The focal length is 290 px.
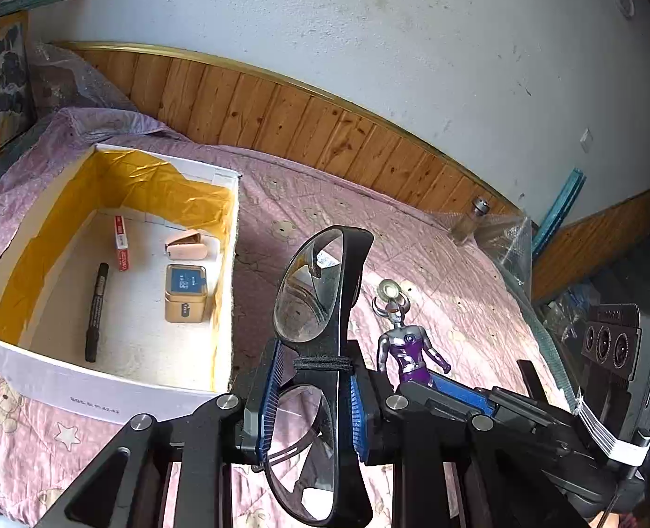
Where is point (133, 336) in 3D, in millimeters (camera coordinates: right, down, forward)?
(-212, 79, 260)

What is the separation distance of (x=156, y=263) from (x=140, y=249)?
0.119 ft

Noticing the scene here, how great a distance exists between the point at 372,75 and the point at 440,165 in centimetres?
35.8

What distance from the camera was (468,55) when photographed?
573 millimetres

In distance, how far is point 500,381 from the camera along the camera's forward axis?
0.484m

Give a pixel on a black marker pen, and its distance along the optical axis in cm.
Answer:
[95,311], 24.2 cm

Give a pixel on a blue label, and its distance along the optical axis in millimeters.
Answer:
[187, 279], 293 millimeters

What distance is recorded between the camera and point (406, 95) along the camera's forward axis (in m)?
0.657

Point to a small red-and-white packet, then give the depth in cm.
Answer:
(121,243), 29.2 cm

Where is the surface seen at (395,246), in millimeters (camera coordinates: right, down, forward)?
(170, -42, 682)

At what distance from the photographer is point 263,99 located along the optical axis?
614 millimetres

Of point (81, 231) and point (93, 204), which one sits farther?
point (93, 204)

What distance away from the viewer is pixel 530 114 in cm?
70.3

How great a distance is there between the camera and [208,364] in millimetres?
285

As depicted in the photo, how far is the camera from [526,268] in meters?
1.010

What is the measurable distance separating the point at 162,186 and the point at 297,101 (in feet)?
1.435

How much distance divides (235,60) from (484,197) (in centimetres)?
91.3

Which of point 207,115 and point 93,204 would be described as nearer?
point 93,204

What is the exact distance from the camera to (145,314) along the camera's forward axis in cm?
28.6

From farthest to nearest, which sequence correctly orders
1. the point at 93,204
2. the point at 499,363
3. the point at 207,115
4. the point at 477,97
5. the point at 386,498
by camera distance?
the point at 477,97 → the point at 207,115 → the point at 499,363 → the point at 93,204 → the point at 386,498
